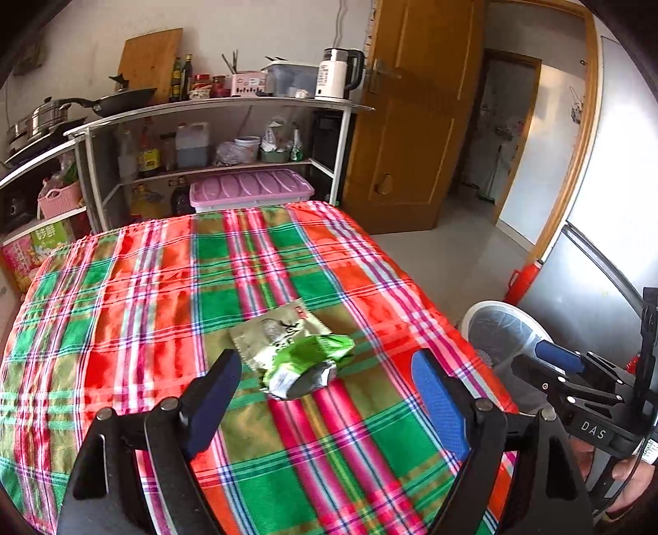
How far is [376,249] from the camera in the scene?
0.369m

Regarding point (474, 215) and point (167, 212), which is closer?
point (167, 212)

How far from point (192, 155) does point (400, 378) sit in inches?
45.82

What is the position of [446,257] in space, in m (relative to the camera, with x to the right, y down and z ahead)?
(0.742, -0.154, 1.419)

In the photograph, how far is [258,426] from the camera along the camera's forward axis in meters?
0.160

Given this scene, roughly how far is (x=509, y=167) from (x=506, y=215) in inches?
52.06

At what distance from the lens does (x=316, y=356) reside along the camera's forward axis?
0.170m

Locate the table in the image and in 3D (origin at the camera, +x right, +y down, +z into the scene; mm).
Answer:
(136, 288), at (-220, 6, 235)

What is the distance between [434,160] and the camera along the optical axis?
4.164ft

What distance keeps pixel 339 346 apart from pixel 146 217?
1253 millimetres

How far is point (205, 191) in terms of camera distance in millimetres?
917

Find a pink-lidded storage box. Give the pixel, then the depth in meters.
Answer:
(251, 189), 0.967 meters

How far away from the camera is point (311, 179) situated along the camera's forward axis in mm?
1282

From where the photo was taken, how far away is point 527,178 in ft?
5.451

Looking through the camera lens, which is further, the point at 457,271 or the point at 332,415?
the point at 457,271

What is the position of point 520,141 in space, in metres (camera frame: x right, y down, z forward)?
(1.860, -1.344, 1.579)

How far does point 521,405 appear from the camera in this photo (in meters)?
0.323

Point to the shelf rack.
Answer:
[218,103]

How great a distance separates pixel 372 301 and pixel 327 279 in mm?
59

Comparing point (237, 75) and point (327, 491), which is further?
point (237, 75)

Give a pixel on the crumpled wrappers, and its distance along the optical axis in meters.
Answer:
(292, 350), 0.170 meters
